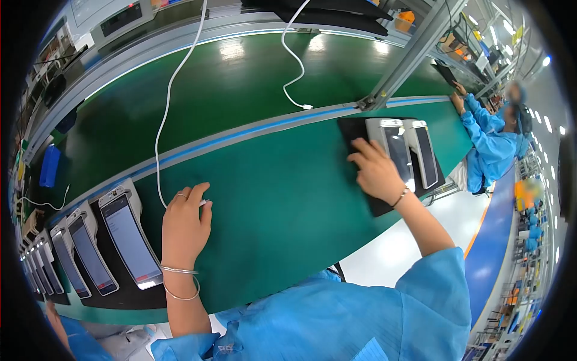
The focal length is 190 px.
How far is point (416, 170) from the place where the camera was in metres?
0.409

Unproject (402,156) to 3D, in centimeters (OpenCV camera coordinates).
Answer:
(26.5, -4.5, 38.1)

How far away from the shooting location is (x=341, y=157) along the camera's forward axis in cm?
38.9

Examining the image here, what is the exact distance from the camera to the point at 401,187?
0.979 ft

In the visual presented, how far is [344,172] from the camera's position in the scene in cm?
38.0

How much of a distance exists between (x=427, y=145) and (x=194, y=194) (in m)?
0.564

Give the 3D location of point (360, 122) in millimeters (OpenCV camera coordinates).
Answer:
(175, -134, 430)

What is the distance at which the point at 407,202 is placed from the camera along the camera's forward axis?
0.285m

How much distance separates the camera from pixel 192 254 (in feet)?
0.692

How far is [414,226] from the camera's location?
0.927 feet

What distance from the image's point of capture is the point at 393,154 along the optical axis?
37.5 centimetres

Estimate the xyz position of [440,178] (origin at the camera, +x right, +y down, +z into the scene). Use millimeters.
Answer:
(461, 7, 436)

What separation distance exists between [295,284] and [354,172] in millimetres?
260

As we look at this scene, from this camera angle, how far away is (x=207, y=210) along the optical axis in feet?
0.885
